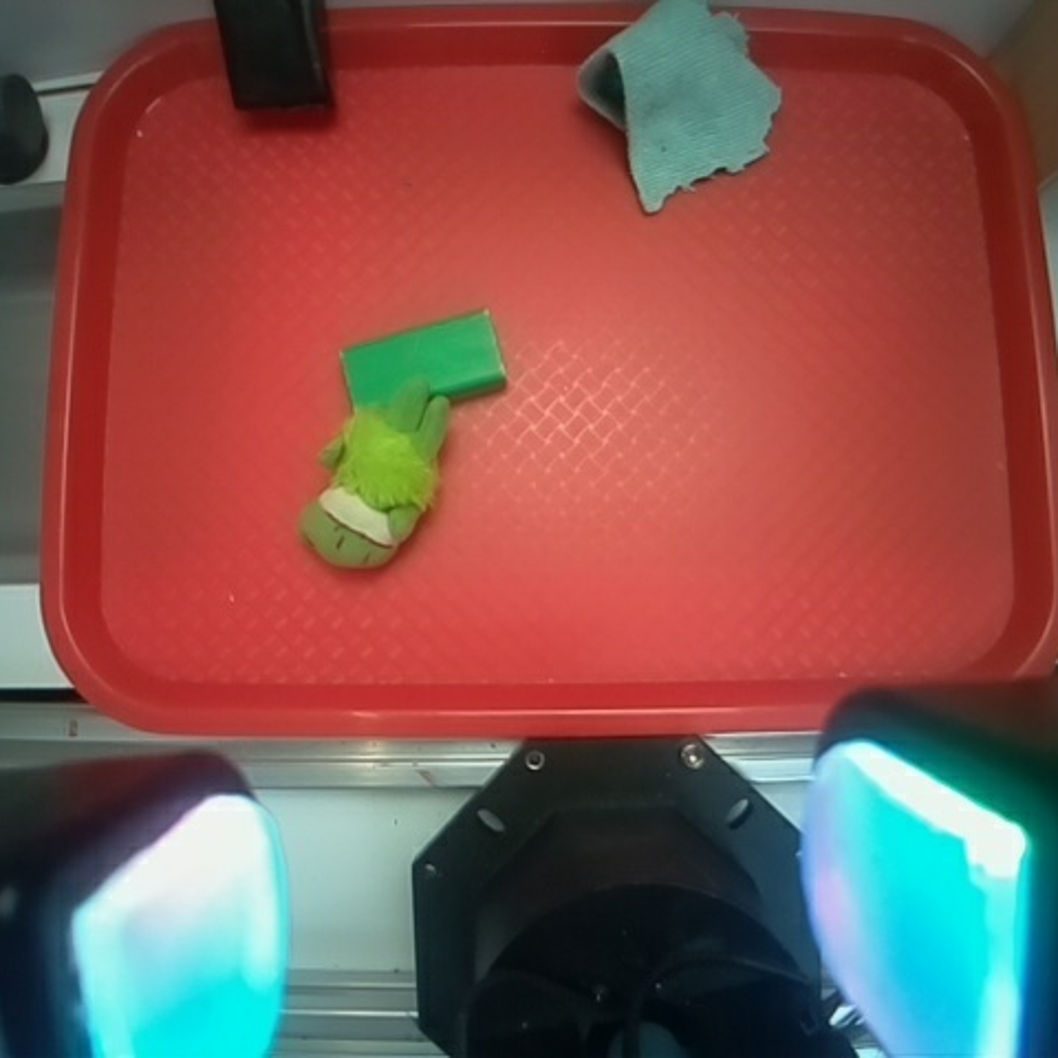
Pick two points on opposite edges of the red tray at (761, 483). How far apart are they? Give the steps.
Actual size ≈ 41.0 cm
Opposite edges: (54, 371), (1054, 371)
Size in pixels = 1054 − 54 = 1000 px
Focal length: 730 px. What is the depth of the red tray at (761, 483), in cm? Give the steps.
Distance = focal length × actual size / size in pixels = 730 × 41.0 / 1000 = 29.9 cm
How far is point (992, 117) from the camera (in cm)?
30.7
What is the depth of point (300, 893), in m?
0.281
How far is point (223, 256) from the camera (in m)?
0.297
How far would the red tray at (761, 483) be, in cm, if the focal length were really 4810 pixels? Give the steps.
Distance = focal length × actual size / size in pixels = 4810 × 41.0 / 1000 = 197.2 cm
